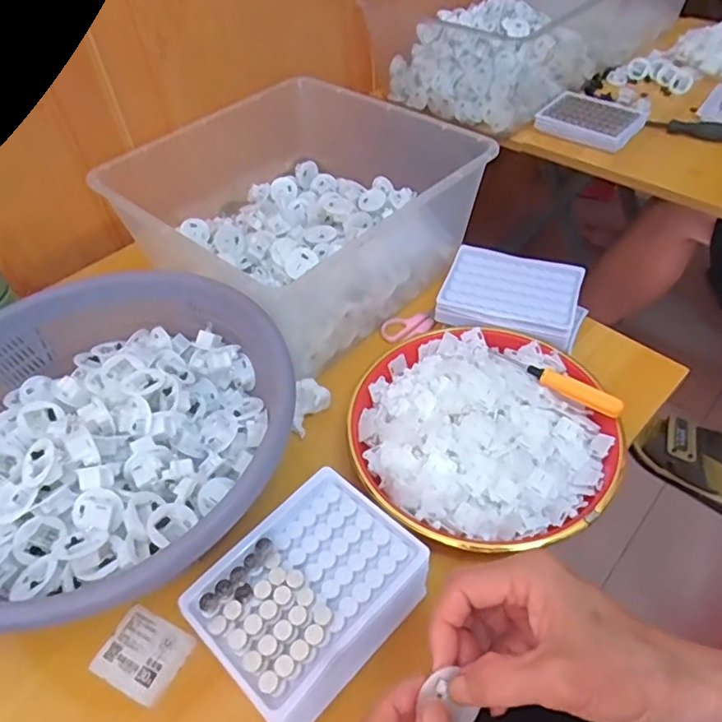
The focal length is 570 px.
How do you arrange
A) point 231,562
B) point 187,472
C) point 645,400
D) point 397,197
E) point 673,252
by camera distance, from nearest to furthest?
point 231,562 → point 187,472 → point 645,400 → point 397,197 → point 673,252

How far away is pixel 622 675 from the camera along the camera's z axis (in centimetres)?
23.9

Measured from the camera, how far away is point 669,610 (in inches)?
36.94

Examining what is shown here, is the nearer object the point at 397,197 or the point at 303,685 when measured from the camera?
the point at 303,685

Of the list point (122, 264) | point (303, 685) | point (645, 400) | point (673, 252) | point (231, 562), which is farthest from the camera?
point (673, 252)

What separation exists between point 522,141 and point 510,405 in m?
0.50

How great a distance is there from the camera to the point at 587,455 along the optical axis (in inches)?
18.12

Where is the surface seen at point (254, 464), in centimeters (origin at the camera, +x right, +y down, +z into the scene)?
(-7.2, 7.0, 38.8)

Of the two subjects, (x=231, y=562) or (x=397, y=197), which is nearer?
(x=231, y=562)

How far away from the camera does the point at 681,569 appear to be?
954 millimetres

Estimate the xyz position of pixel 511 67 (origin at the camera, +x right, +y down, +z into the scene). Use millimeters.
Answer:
(221, -433, 845)

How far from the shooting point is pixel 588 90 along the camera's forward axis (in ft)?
2.93

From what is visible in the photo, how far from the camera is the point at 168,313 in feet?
1.67

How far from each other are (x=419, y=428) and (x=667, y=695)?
0.25 meters

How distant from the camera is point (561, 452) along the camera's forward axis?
1.509ft

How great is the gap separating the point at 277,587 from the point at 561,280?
406 mm

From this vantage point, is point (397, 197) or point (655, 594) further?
point (655, 594)

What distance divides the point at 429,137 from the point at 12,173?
0.45 m

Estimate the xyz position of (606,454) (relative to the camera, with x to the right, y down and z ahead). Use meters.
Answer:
(0.195, 0.074, 0.457)

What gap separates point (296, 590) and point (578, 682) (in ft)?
0.56

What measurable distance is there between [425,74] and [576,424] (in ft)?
2.10

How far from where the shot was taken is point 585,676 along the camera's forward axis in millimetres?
240

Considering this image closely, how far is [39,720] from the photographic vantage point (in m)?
0.37
